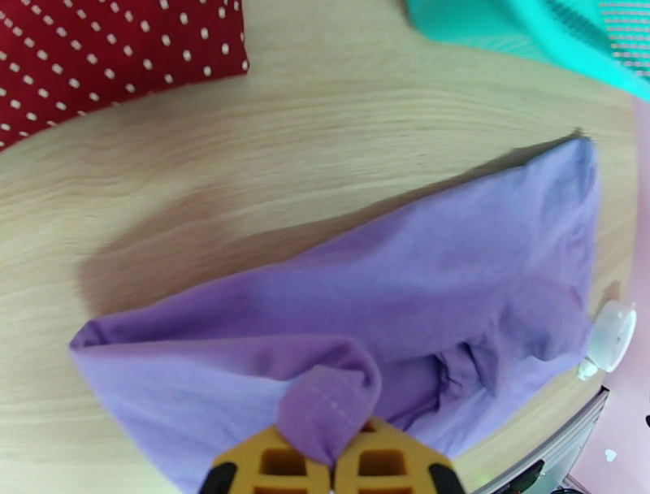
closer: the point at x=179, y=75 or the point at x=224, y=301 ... the point at x=179, y=75
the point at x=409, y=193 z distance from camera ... 18 cm
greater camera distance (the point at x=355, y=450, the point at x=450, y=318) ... the point at x=450, y=318
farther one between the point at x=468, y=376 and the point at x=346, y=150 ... the point at x=468, y=376
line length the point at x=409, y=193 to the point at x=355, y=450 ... 14 cm
